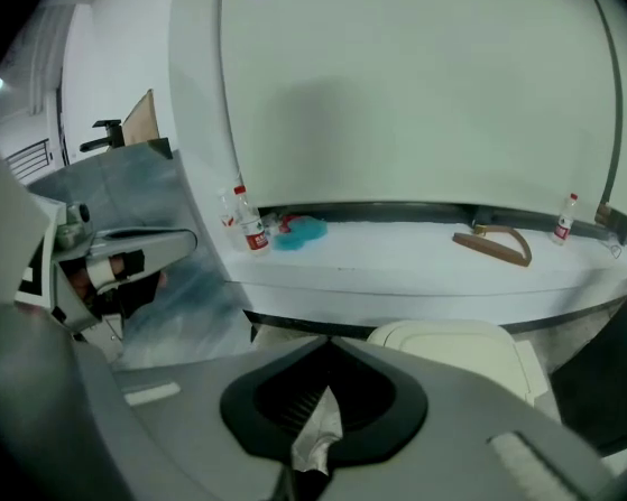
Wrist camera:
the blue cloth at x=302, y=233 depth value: 580 mm
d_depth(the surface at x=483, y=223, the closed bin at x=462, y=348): 275 mm
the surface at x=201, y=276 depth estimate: 467 mm
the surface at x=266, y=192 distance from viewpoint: 601 mm
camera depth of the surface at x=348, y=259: 463 mm
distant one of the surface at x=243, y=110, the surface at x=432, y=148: the surface at x=243, y=110
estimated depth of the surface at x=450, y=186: 419 mm
